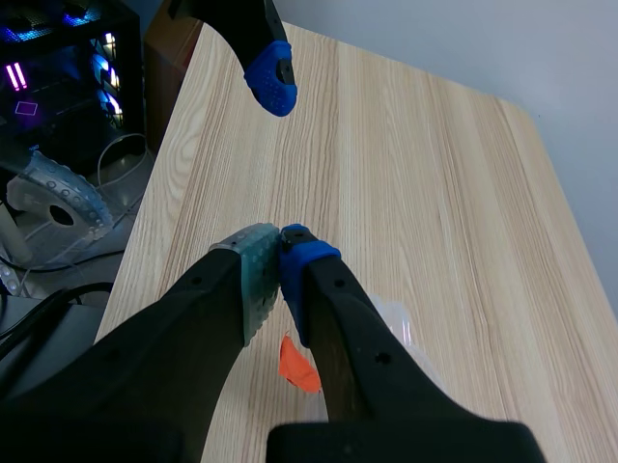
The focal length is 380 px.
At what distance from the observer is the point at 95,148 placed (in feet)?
3.785

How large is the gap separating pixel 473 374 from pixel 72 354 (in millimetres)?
470

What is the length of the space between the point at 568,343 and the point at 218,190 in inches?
17.50

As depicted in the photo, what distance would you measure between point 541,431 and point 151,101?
1.238 metres

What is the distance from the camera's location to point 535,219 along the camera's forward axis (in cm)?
54.8

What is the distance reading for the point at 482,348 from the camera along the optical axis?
40.2 cm

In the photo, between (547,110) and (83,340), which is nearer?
(83,340)

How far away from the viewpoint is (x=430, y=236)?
0.461 metres

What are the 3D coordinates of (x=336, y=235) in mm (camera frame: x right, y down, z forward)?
(23, 7, 416)

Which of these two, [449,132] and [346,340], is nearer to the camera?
[346,340]

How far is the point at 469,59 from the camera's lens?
71.5 cm

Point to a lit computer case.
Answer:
(58, 58)

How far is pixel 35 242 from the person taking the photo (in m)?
1.043

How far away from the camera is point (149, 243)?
1.129 ft

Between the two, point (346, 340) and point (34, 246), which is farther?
point (34, 246)

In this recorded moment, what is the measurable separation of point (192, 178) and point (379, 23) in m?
0.584

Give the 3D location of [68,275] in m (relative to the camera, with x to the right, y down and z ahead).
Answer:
(-0.686, 0.128, 1.037)

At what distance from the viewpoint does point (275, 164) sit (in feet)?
1.447
